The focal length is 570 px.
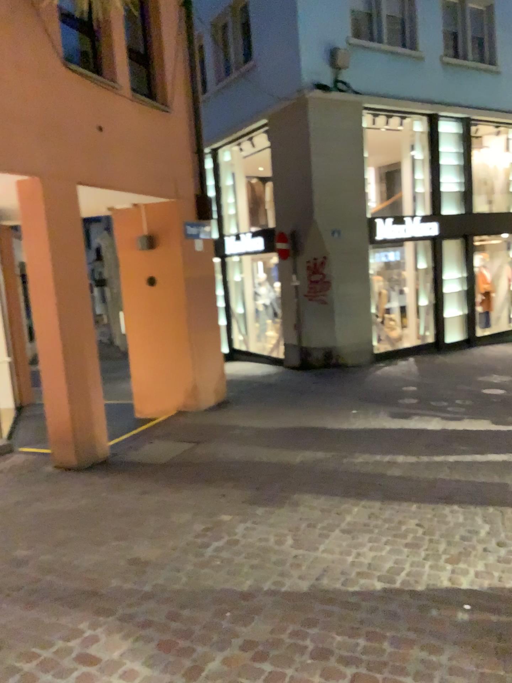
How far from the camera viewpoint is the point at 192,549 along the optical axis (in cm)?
337

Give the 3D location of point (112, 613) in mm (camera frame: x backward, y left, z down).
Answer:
(-2709, 679, 1329)

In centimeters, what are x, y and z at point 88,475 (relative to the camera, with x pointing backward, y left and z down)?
(-486, 142, 120)

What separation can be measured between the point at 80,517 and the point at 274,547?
4.69 feet

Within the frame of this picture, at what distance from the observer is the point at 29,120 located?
4684 mm

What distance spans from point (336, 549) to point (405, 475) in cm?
145

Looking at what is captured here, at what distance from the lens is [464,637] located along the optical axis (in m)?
2.43

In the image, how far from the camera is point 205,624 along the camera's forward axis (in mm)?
2607

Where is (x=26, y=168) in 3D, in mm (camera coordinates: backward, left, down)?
(-4656, 1865, -1355)

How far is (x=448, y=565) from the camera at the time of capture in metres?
3.07

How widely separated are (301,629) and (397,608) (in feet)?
1.58

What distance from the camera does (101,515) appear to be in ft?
13.0

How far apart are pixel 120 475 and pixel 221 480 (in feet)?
2.94

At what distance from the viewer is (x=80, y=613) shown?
2.72m

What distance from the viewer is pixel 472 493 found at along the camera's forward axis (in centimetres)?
408

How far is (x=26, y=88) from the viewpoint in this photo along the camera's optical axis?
4.68m
